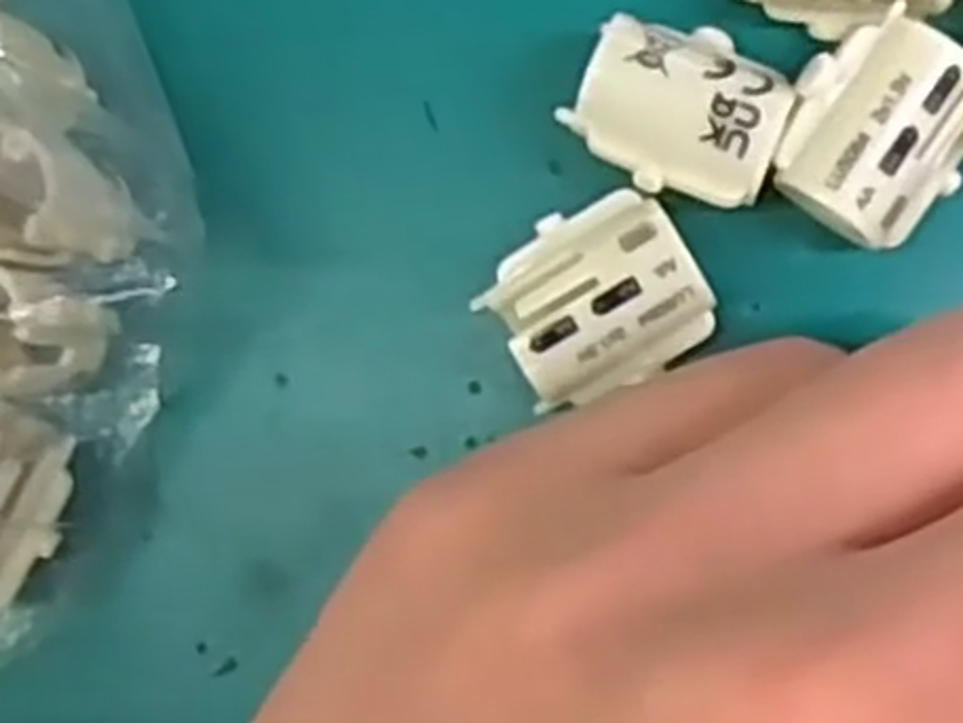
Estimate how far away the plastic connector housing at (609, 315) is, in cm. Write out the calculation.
Opposite edges: (508, 351), (687, 245)
Actual span ≈ 2.2 cm
Span in pixels = √((687 - 508)² + (351 - 245)²) = 208 px
Focal length ≈ 1450 px
Distance = focal length · actual span / span in pixels = 1450 · 2.2 / 208 = 15.3 cm
